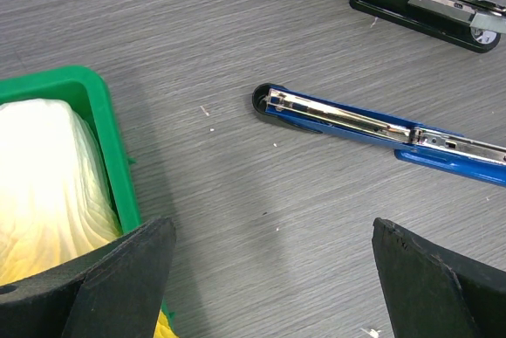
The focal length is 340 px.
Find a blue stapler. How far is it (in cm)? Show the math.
Location: (441, 149)
Edges: (397, 158), (407, 120)
Apparent size = sqrt((407 - 397)**2 + (158 - 120)**2) = 39 px
Actual size ~ 3.6 cm
Distance from the camera = focal length * actual size / apparent size = 340 * 3.6 / 39 = 31.4 cm
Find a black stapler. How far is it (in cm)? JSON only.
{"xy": [472, 23], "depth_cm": 30.8}
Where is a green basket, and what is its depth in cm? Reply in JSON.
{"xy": [76, 86], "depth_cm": 22.6}
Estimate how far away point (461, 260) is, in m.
0.10
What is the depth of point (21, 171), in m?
0.20
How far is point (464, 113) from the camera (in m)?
0.33
